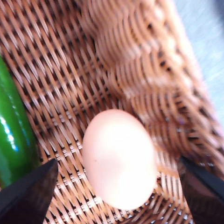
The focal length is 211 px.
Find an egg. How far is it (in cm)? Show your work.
Pixel: (119, 159)
Endpoints: (91, 122), (147, 199)
Size in the image = sqrt((147 - 91)^2 + (199 - 122)^2) = 95 px
Physical size ≈ 5.7 cm
Depth = focal length * physical size / size in the image = 211 * 5.7 / 95 = 12.7 cm
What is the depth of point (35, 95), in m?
0.14
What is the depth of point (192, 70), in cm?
10.1
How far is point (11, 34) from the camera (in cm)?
13.4
